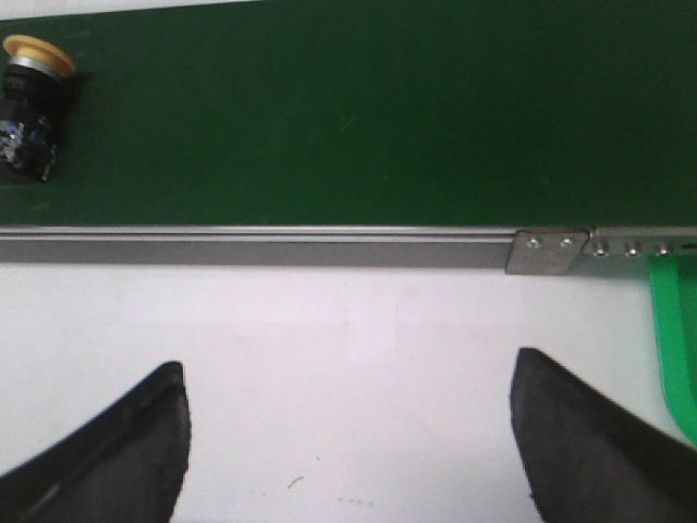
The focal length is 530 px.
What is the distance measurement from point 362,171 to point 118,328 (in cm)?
20.3

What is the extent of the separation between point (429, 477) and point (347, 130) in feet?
0.658

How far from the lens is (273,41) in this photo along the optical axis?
32.7 centimetres

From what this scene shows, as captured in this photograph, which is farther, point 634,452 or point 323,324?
point 323,324

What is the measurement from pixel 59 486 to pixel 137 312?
0.315m

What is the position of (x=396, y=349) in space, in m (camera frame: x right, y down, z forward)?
(0.032, 0.062, 0.329)

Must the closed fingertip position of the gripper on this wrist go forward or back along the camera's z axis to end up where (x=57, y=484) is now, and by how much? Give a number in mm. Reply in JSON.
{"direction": "back", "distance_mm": 46}

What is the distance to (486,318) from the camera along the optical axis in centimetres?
32.7

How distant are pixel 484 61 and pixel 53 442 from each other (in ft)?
1.152

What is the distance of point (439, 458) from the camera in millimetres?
306

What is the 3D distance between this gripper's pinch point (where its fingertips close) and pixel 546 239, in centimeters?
18.9

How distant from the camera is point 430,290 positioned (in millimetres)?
338

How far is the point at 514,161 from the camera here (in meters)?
0.279

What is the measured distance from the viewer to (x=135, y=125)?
1.070 feet

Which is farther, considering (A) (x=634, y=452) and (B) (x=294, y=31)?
(B) (x=294, y=31)

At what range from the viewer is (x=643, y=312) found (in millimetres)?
313

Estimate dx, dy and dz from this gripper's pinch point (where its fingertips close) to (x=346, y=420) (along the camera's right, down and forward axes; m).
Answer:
(-0.002, 0.070, 0.204)

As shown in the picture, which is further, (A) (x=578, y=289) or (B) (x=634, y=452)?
(A) (x=578, y=289)

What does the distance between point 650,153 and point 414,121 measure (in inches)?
4.68

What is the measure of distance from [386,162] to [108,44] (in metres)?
0.203

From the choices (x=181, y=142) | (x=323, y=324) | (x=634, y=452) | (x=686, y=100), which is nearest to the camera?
(x=634, y=452)

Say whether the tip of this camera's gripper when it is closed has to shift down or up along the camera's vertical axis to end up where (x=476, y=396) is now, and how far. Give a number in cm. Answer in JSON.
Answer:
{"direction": "down", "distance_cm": 5.4}

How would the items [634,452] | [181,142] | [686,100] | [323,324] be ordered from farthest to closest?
[323,324] → [181,142] → [686,100] → [634,452]

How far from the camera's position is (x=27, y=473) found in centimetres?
7.3

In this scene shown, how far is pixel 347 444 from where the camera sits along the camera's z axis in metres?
0.316

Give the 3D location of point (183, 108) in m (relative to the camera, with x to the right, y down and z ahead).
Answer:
(-0.097, -0.084, 0.324)

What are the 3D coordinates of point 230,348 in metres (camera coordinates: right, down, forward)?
(-0.074, 0.064, 0.348)
